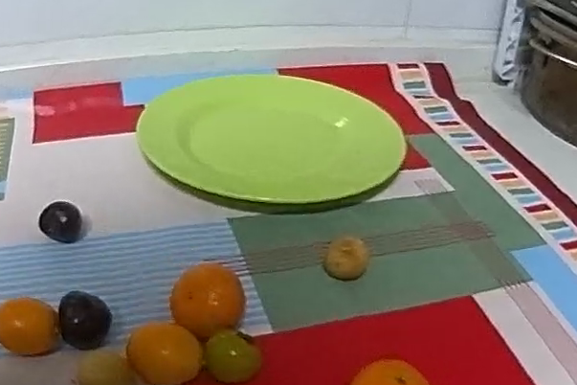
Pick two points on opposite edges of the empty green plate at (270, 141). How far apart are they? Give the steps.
Physical size: about 21.9 cm
Edge pixels: (135, 132), (407, 150)
Size in the image = sqrt((407 - 135)^2 + (150 - 132)^2) = 273 px
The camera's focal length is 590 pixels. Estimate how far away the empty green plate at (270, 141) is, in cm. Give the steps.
Distance from the camera = focal length * physical size / size in the image = 590 * 21.9 / 273 = 47.3 cm
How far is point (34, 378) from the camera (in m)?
0.29
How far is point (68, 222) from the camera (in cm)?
37.4
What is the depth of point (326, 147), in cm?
47.8
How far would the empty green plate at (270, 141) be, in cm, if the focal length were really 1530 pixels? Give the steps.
Distance from the camera = focal length * physical size / size in the image = 1530 * 21.9 / 273 = 122.7 cm
